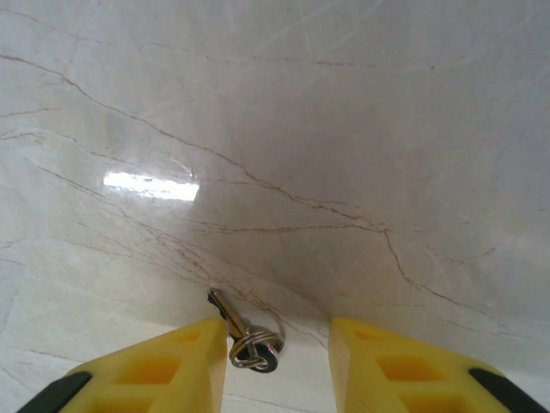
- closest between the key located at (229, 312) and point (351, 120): point (351, 120)
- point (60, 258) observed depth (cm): 9.4
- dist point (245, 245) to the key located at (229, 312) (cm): 2.2
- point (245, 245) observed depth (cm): 8.4
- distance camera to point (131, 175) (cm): 7.9
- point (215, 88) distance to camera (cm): 6.8
